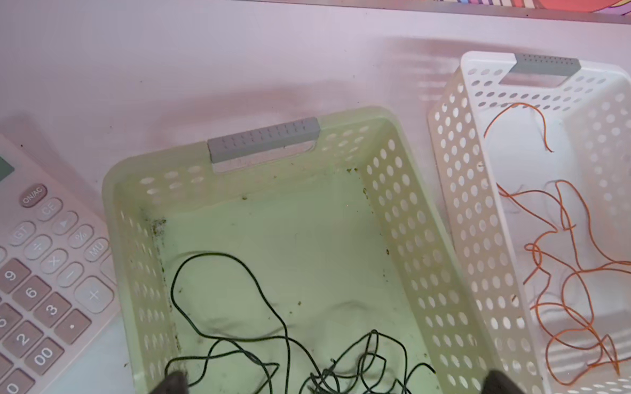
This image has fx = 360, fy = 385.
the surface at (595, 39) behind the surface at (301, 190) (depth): 17.2 centimetres
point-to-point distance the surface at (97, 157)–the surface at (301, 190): 17.3 centimetres
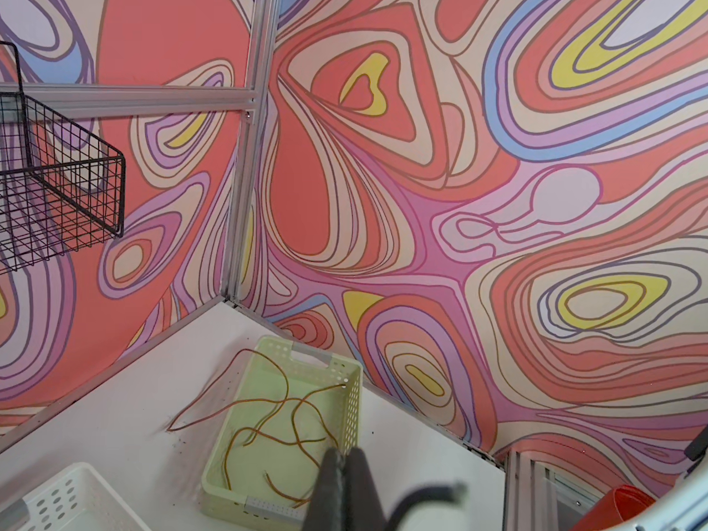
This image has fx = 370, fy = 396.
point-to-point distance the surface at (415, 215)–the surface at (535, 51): 29.2 centimetres
